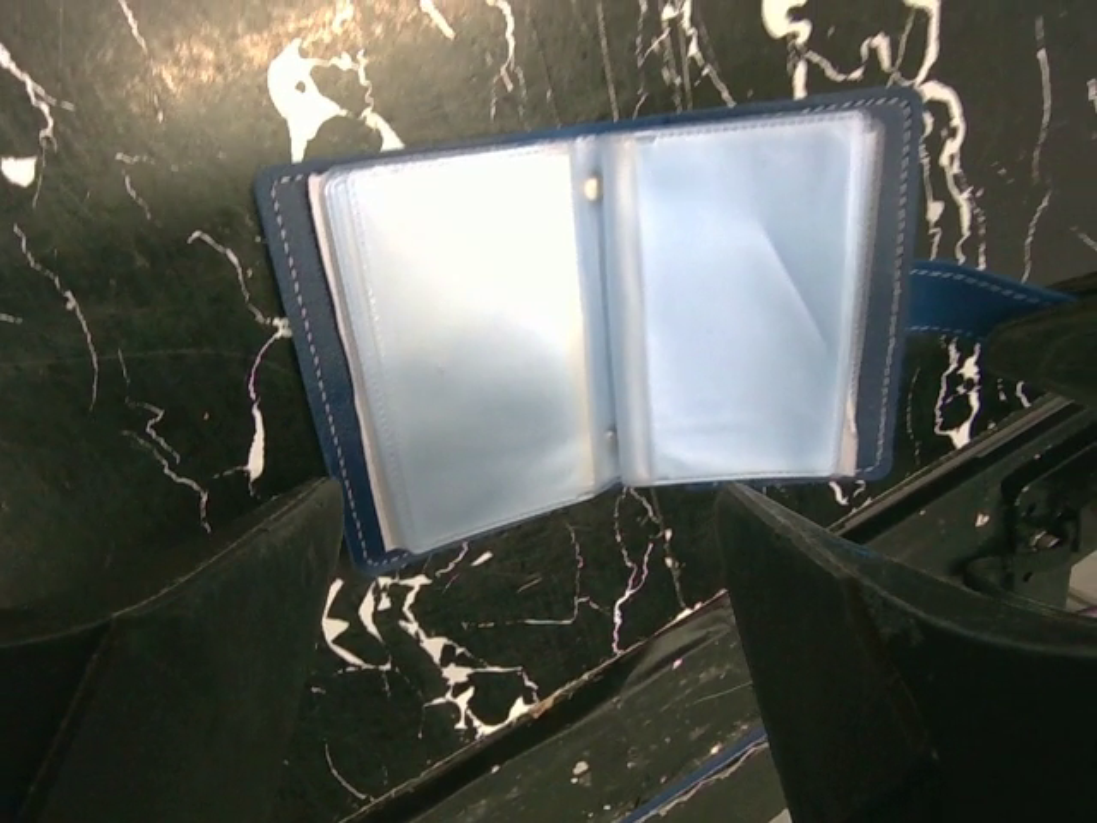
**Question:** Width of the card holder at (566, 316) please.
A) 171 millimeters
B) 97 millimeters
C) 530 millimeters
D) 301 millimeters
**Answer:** B

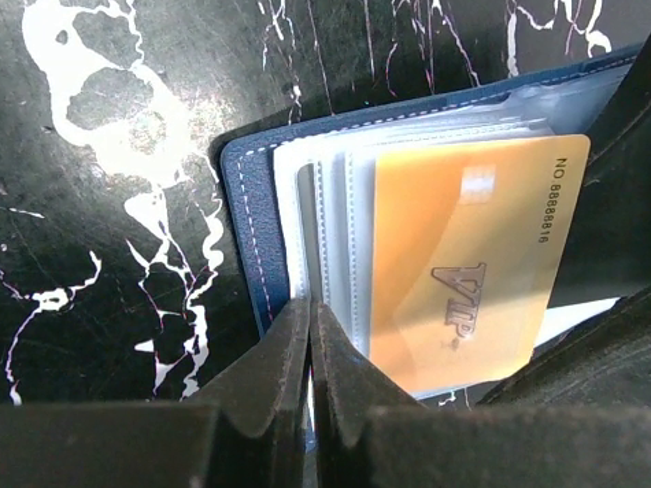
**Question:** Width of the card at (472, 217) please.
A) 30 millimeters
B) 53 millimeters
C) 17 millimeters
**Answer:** B

